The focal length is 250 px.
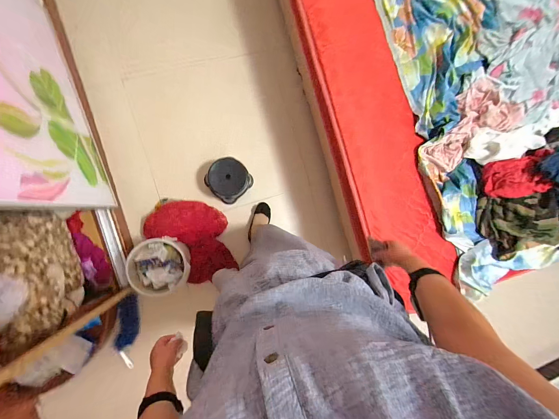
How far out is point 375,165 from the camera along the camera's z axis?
96.9 centimetres

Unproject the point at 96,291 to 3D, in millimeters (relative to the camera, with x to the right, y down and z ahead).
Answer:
(-800, 360, 1086)

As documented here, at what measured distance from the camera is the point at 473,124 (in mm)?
934

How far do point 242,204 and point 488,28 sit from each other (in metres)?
1.283

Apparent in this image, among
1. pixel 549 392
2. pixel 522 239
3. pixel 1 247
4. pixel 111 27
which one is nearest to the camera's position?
pixel 549 392

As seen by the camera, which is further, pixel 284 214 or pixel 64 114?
pixel 284 214

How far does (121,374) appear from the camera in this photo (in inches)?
46.57

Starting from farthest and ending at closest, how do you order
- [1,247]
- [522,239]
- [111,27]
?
[111,27] → [522,239] → [1,247]

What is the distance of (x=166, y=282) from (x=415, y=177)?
3.593 feet

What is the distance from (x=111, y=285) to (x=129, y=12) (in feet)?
4.184

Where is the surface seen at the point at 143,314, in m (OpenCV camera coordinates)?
(-0.677, 0.523, 1.237)

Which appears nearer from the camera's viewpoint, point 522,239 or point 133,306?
point 522,239

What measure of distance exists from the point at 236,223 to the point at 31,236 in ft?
2.533

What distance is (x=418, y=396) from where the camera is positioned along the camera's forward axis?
177 mm

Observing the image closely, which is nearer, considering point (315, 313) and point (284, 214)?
point (315, 313)

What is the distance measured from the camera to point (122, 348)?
1.189 meters

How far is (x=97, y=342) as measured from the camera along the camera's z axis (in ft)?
3.680

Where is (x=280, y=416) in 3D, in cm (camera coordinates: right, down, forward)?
(0.1, 15.0, 18.0)

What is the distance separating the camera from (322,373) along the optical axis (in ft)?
0.645

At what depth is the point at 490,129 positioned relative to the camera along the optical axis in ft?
3.004

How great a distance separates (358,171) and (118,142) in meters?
1.226

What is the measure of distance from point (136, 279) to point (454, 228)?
4.234 ft

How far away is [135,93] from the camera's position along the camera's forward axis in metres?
1.240
